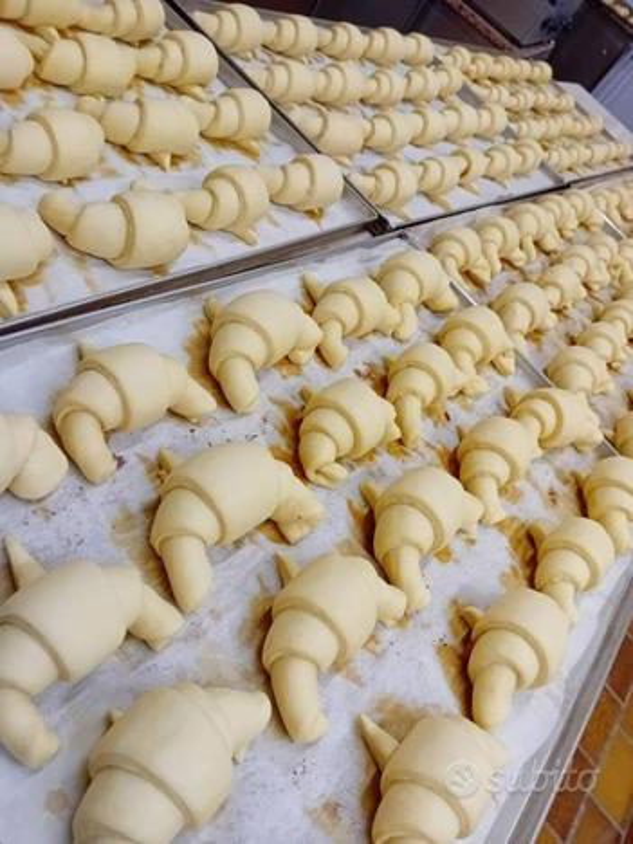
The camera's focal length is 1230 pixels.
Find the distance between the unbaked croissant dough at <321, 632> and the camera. 71.1 centimeters
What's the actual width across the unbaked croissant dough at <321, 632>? 5.5 centimeters
